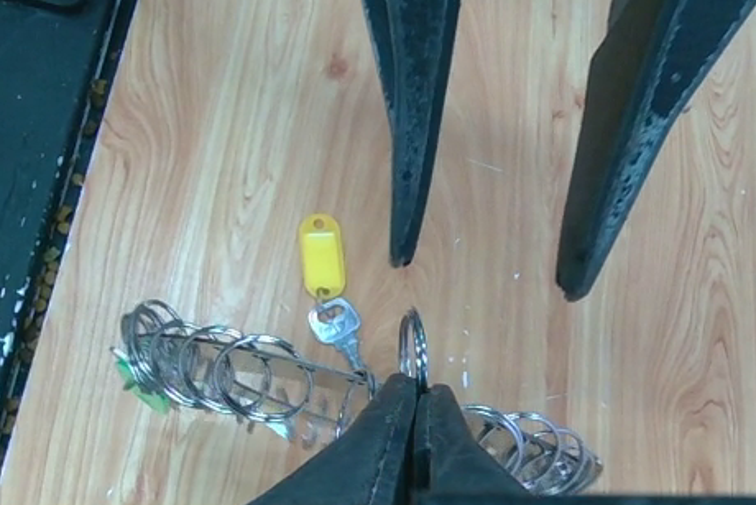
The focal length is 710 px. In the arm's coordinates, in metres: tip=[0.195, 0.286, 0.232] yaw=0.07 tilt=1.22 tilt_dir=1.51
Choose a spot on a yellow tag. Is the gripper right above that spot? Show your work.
Yellow tag: pixel (322, 255)
Spot straight below the gripper: (296, 480)
Offset right in the picture ≈ 0.006 m
Offset up in the picture ≈ 0.118 m
Picture right, in the arm's axes = (cos(yaw), sin(yaw)) = (cos(0.07), sin(0.07)) = (0.998, 0.070)
Picture up, in the arm's axes = (-sin(yaw), cos(yaw)) = (-0.070, 0.998)
Move = offset right × picture right + offset up × picture up = 0.006 × (0.998, 0.070) + 0.118 × (-0.070, 0.998) = (-0.002, 0.118) m
Target = tip + move = (0.195, 0.286) + (-0.002, 0.118) = (0.193, 0.404) m
Length of the move = √((-0.002)² + 0.118²) = 0.118 m
Lined up (within 0.02 m)? 0.118 ≥ 0.02, so no
